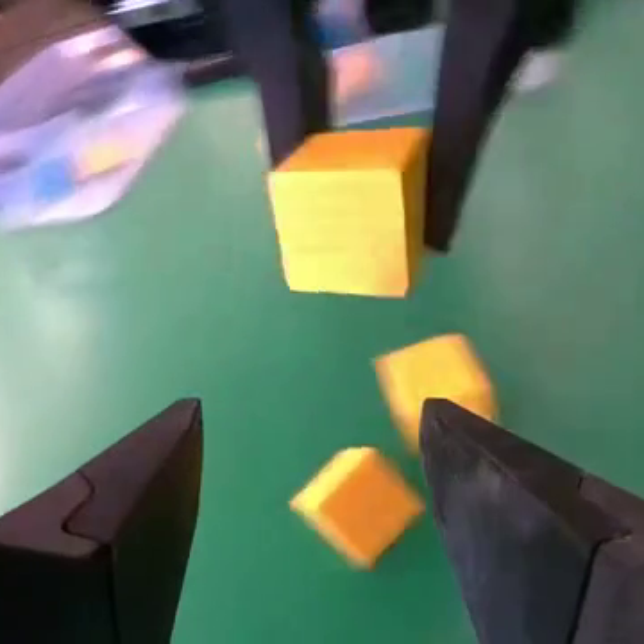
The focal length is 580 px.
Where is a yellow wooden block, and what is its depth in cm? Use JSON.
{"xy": [358, 503], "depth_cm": 20.1}
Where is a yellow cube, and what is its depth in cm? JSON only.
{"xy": [346, 185], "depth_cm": 13.4}
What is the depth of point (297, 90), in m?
0.15
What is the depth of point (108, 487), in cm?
6.9
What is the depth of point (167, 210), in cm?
43.3
